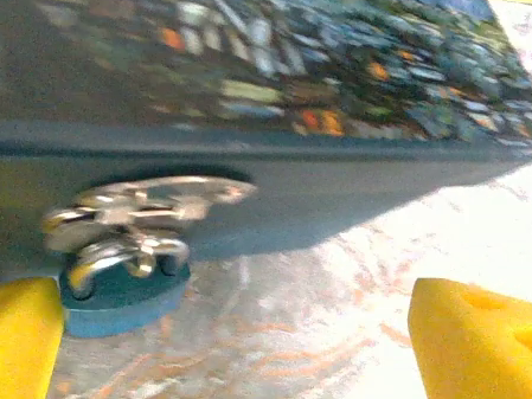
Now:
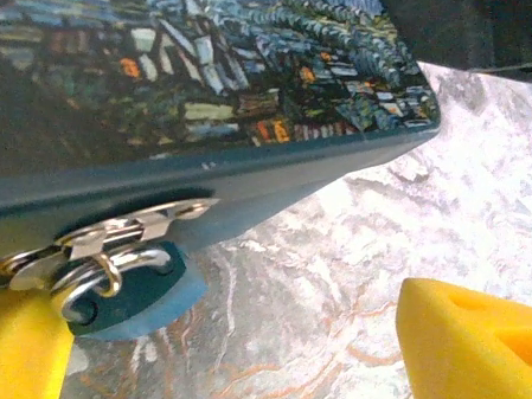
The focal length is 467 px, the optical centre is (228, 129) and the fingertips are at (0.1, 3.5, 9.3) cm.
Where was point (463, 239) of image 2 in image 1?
out of view
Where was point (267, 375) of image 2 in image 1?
[279, 336]
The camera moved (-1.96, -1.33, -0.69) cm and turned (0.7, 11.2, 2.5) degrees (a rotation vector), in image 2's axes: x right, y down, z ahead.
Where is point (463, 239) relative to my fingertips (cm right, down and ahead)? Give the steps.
In image 1: out of view, so can't triangulate
Depth ≈ 24.9 cm
Right of the camera ≈ 12.7 cm
Down from the camera ≈ 5.9 cm
From the fingertips = (right, down, depth) - fingertips = (12.7, 5.9, 24.9) - (0.1, 3.5, 9.3) = (12.6, 2.4, 15.6) cm
Between the fingers? no
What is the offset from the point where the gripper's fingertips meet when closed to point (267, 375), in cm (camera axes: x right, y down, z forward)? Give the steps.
In image 1: (279, 336)
Lens distortion: small
With the camera's turn undone = (279, 336) rotated by (-0.7, -11.2, -2.5) degrees = (197, 342)
Parallax in x = 197 - 267 = -70 px
Pixels from centre = 197 - 228 = -31 px
Depth = (focal length · move right - pixels from centre · move ahead) / parallax = (467 · (-1.96) - (-31) · (-0.69)) / (-70) = (-915.32 - 21.39) / (-70) = -936.71 / (-70) = 13.4 cm
Right of the camera = (x - centre x) · depth / focal length = (267 - 228) · 13.4 / 467 = 1.1 cm
Down from the camera = (y - centre y) · depth / focal length = (375 - 129) · 13.4 / 467 = 7.1 cm
From the fingertips = (right, down, depth) - fingertips = (1.1, 7.1, 13.4) - (0.1, 3.5, 9.3) = (1.0, 3.6, 4.1) cm
Between the fingers? no
